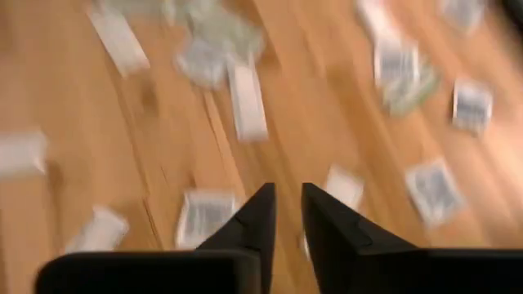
Q: Suppose the image is a map with north at the top. Is the narrow white strip wrapper located at (117, 36) north of the long plain white wrapper located at (22, 146)?
A: yes
Q: After the wrist spins the camera half a turn around its viewing axis, where would the long plain white wrapper located at (22, 146) be relative to the narrow white strip wrapper located at (117, 36): right or left?
A: right
Q: From the camera, which is not to the left of the other, the narrow white strip wrapper located at (117, 36) or the long plain white wrapper located at (22, 146)?
A: the narrow white strip wrapper
